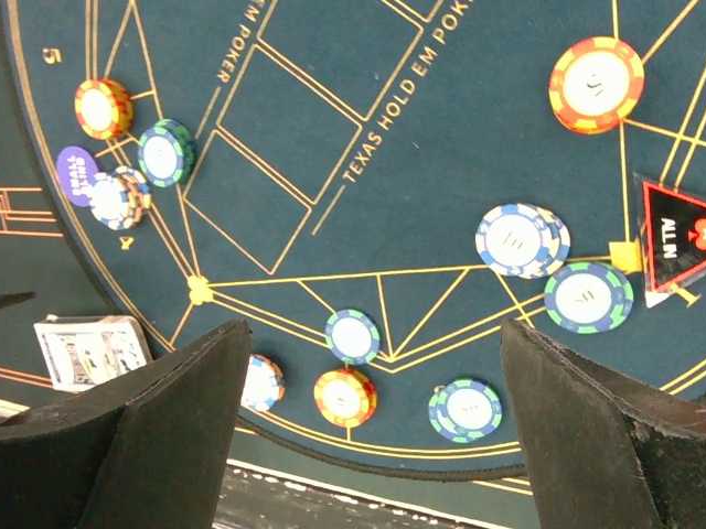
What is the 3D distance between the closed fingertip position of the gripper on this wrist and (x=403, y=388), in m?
0.18

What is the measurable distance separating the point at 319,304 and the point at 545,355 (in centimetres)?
23.5

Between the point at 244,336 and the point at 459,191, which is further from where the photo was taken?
the point at 459,191

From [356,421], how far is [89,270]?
0.877ft

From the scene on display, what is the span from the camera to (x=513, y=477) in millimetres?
310

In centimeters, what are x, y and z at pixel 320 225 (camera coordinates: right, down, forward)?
(-2.1, -2.6, 31.6)

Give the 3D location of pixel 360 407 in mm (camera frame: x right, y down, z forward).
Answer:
(5, 96, 320)

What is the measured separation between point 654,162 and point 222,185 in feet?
0.87

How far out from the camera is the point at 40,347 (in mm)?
484

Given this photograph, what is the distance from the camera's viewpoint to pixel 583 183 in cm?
24.5

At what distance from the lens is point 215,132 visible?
13.04 inches

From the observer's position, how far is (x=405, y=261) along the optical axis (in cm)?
29.8

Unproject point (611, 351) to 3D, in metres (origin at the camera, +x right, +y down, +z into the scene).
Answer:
(0.145, 0.049, 0.260)

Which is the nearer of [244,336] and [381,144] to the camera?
[244,336]

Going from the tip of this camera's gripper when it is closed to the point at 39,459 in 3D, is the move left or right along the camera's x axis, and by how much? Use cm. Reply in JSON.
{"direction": "left", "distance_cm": 4.4}

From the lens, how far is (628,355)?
10.12 inches

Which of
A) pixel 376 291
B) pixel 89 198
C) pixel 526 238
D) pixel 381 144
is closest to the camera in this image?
pixel 526 238

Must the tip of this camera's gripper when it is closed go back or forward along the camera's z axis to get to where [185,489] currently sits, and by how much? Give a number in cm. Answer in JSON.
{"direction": "back", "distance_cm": 4.5}

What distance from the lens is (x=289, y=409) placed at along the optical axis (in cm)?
36.7

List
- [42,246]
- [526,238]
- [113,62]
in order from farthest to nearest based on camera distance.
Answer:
[42,246] > [113,62] > [526,238]

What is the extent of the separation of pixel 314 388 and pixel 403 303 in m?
0.09

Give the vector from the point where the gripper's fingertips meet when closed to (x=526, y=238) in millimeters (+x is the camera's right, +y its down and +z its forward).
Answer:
(89, -42, 107)

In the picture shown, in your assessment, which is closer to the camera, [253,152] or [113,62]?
[253,152]

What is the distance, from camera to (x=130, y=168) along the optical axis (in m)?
0.37

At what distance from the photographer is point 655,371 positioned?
253 millimetres

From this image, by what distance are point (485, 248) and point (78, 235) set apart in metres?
0.34

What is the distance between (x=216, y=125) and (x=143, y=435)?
280mm
